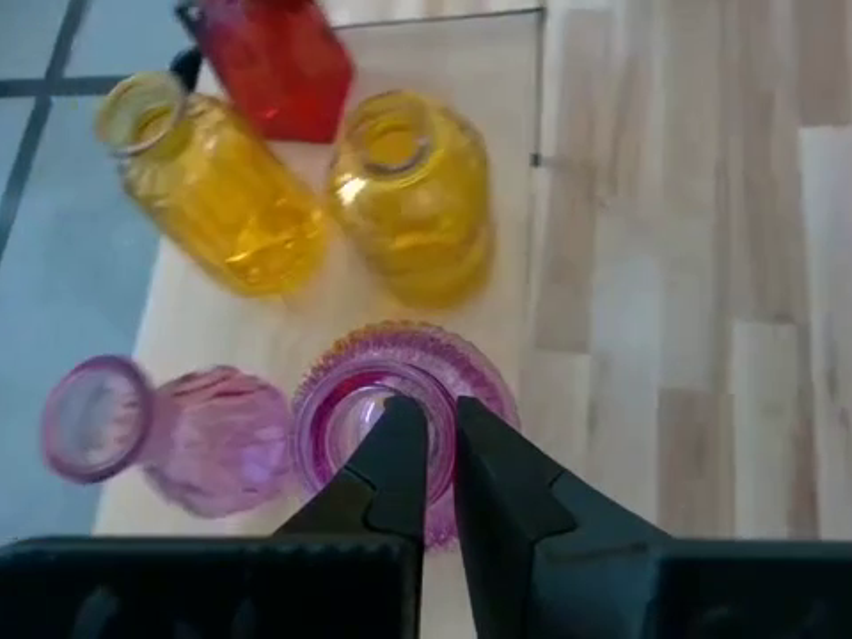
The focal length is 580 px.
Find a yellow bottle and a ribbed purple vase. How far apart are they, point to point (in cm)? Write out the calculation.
Yellow bottle: at (219, 194), depth ≈ 22.2 cm
Ribbed purple vase: at (396, 357), depth ≈ 11.9 cm
Gap in the image plane ≈ 8.8 cm
Depth gap = 22.2 - 11.9 = 10.3 cm
Distance = √(gap in the image plane² + depth gap²) = √(8.8² + 10.3²) = 13.5 cm
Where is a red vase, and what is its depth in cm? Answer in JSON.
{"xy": [274, 52], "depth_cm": 26.3}
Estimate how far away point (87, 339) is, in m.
1.49
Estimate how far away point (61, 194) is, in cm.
166.1
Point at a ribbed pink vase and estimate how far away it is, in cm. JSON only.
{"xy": [199, 428], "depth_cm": 21.5}
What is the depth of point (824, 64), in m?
0.41
